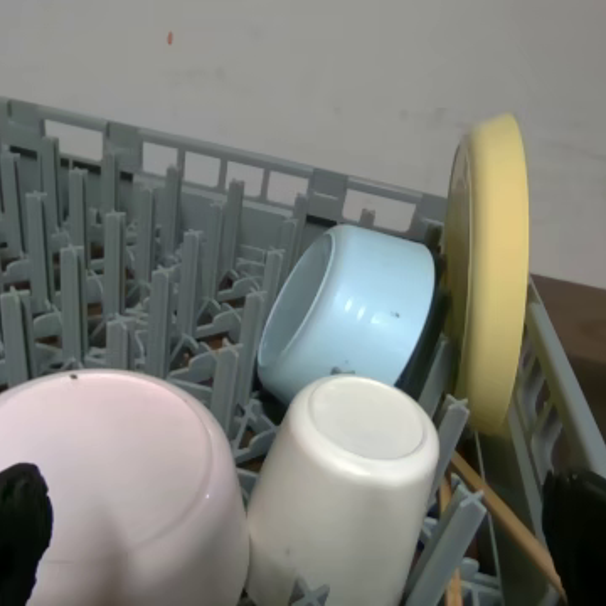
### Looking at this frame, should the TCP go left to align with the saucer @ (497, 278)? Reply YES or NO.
NO

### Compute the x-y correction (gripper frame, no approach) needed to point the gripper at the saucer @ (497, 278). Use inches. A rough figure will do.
4 in right, 1 in down

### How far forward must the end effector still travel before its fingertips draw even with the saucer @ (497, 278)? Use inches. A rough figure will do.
6 in

